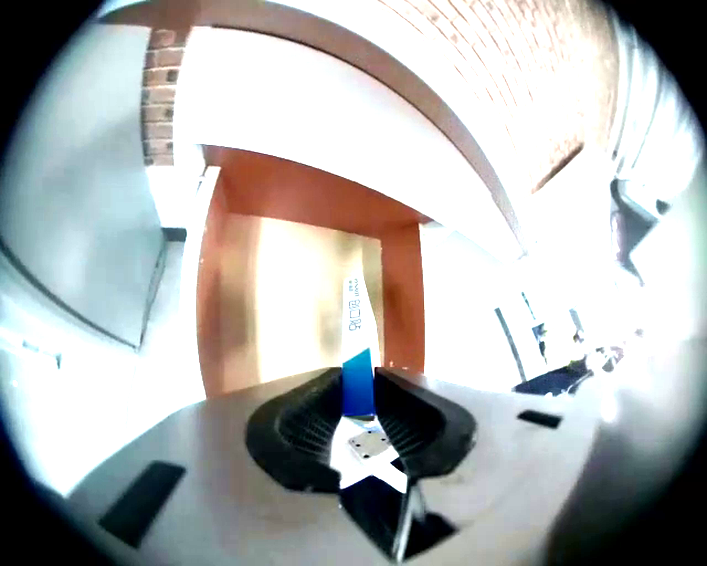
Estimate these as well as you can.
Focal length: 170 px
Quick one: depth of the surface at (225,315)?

16.8 centimetres

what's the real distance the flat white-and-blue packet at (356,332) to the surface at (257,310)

14.4 centimetres

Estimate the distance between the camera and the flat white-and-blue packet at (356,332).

12.0 centimetres

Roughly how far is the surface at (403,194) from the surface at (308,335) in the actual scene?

21.4 centimetres

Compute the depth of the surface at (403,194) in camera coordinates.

14.9 centimetres

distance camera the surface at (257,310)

19.2 centimetres

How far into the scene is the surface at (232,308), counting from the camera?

17.4 centimetres

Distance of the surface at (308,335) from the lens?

22.8 centimetres

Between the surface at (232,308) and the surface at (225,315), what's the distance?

1.1 centimetres

